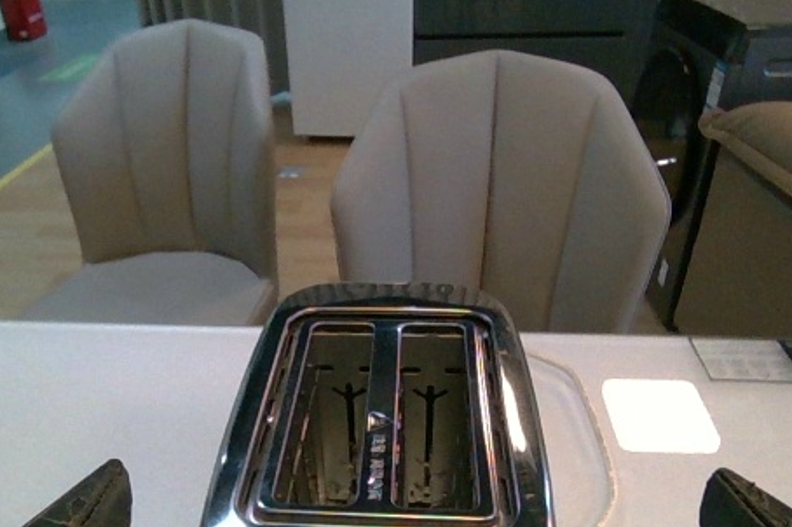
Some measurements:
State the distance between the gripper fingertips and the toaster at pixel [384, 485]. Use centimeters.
about 21.4 centimeters
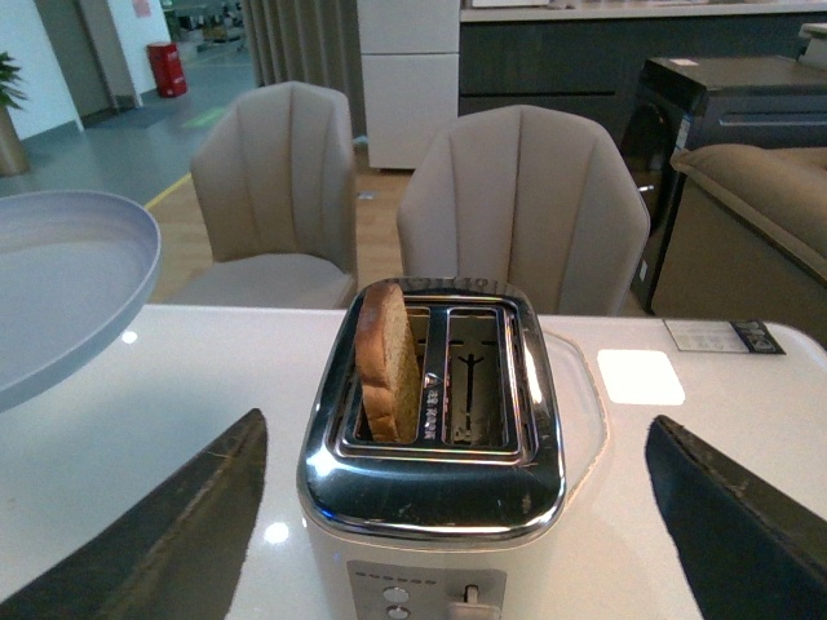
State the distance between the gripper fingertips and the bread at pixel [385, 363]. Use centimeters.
about 22.6 centimeters
